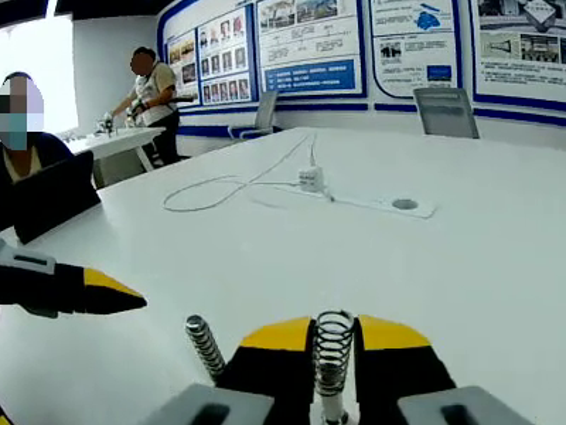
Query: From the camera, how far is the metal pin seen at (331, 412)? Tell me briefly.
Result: From the lens, the metal pin seen at (331, 412) is about 14.0 cm away.
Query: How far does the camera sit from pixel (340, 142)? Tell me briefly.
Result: From where the picture was taken, pixel (340, 142) is about 89.1 cm away.
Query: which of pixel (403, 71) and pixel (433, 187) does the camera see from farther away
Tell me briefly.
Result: Seen from the camera, of pixel (403, 71) and pixel (433, 187) the further one is pixel (403, 71).
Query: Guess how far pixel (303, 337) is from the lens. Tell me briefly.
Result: Pixel (303, 337) has a depth from the camera of 9.3 cm.
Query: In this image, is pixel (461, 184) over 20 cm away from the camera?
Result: yes
